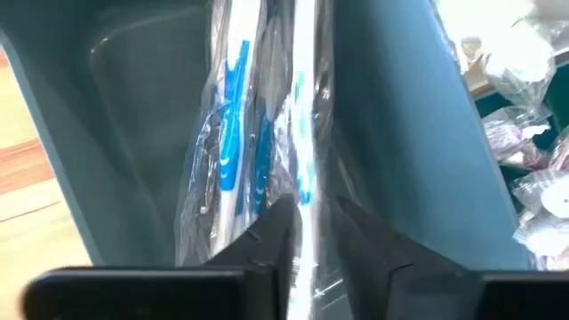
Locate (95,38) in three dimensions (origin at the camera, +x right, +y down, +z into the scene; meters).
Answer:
(-0.088, -0.057, 0.131)

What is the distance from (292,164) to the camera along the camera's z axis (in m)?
0.099

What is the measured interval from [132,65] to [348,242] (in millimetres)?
130

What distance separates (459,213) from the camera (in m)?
0.123

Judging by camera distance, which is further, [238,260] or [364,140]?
[364,140]

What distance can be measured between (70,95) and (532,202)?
0.176 m

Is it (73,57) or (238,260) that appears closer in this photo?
(238,260)

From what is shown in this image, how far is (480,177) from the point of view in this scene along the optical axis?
0.110 m

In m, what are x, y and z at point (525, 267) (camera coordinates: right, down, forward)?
(0.086, 0.038, 0.102)

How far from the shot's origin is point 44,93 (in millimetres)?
95

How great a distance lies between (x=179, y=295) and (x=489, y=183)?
0.379 feet

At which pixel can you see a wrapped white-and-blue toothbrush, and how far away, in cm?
(302,133), 9.5 cm

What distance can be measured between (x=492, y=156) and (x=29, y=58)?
0.537 feet

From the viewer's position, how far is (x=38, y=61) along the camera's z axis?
0.096 metres

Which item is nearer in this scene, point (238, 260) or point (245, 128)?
point (238, 260)

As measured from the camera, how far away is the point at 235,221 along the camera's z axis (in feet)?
0.367

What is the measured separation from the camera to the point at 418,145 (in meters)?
0.131

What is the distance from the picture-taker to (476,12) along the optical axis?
100 mm
